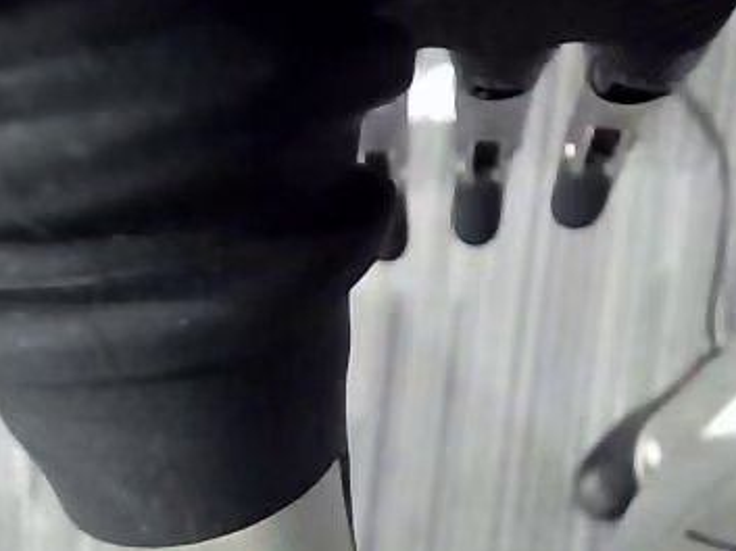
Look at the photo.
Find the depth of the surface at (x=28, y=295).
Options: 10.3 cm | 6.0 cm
6.0 cm
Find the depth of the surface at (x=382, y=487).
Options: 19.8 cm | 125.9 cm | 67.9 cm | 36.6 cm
67.9 cm
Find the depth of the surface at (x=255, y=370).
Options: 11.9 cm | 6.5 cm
6.5 cm
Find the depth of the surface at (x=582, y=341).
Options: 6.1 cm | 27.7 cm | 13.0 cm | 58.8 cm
58.8 cm
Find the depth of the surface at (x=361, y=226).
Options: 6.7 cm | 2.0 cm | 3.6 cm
6.7 cm
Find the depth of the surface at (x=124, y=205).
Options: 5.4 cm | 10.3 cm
5.4 cm
